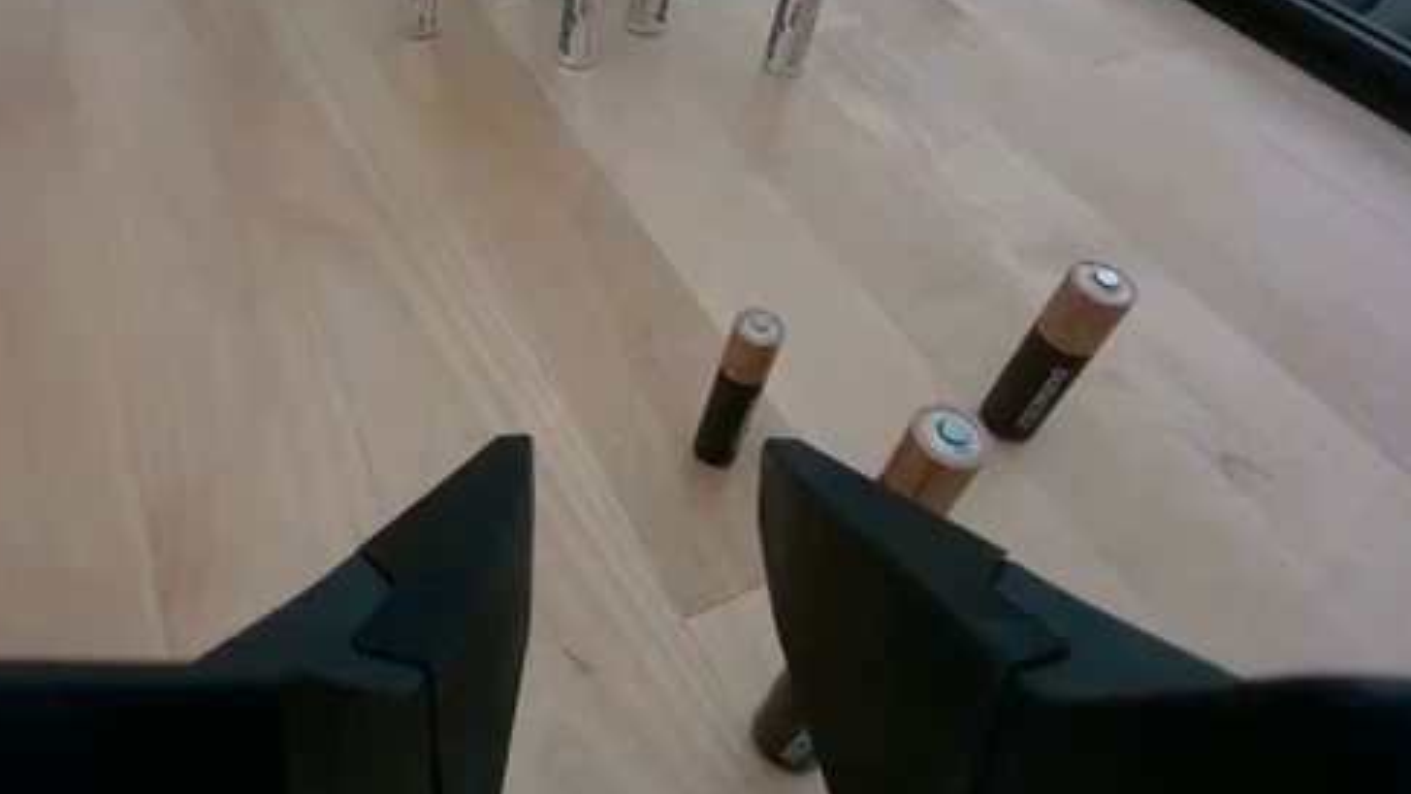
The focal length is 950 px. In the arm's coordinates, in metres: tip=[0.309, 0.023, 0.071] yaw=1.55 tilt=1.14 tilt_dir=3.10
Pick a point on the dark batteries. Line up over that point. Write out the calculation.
Dark batteries: at (737, 385)
Spot straight below the gripper: (611, 733)
Offset right in the picture ≈ 0.025 m
Offset up in the picture ≈ 0.059 m
Picture right, in the arm's axes = (cos(yaw), sin(yaw)) = (cos(1.55), sin(1.55)) = (0.021, 1.000)
Picture up, in the arm's axes = (-sin(yaw), cos(yaw)) = (-1.000, 0.021)
Move = offset right × picture right + offset up × picture up = 0.025 × (0.021, 1.000) + 0.059 × (-1.000, 0.021) = (-0.058, 0.026) m
New position = tip + move = (0.309, 0.023) + (-0.058, 0.026) = (0.251, 0.049) m
Distance to move = √((-0.058)² + 0.026²) = 0.064 m
Lined up already (within 0.02 m)? 0.064 ≥ 0.02, so no
